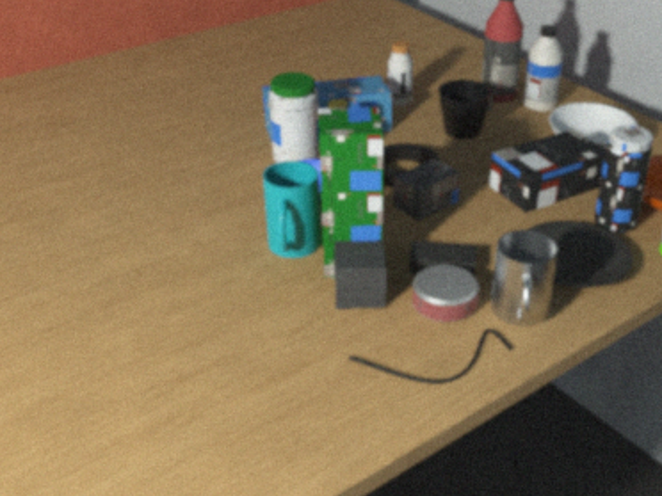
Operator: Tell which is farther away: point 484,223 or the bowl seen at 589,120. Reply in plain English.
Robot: The bowl seen at 589,120, by depth.
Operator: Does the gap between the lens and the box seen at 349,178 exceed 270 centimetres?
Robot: Nope.
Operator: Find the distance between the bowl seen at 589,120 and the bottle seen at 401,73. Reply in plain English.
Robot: It comes to 34 centimetres.
